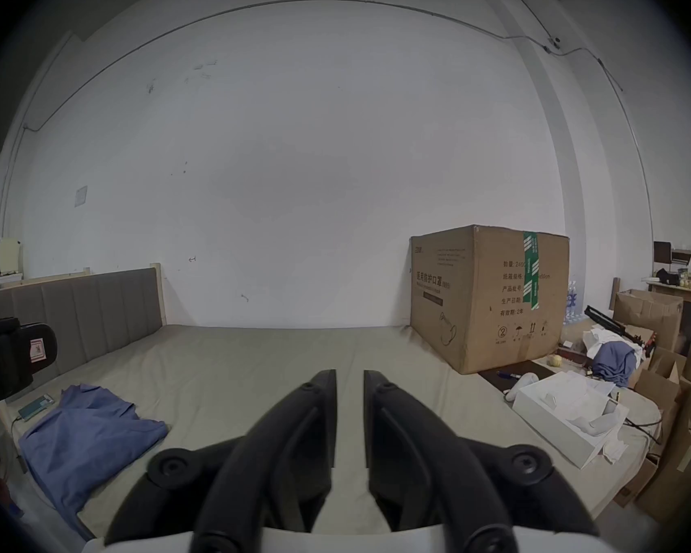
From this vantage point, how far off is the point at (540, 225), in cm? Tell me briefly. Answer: The z-distance from the camera to the point at (540, 225) is 124.6 centimetres.
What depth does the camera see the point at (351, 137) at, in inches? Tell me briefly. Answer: In this image, the depth of the point at (351, 137) is roughly 45.7 inches.
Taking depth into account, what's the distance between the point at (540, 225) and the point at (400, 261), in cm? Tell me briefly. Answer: From the point at (540, 225) to the point at (400, 261) it is 113.6 centimetres.
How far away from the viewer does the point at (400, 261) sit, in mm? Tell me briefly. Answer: The point at (400, 261) sits 1247 millimetres from the camera.
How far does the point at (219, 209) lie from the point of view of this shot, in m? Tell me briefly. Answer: From where the picture was taken, the point at (219, 209) is about 1.151 metres away.
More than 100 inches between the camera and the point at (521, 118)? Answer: No.
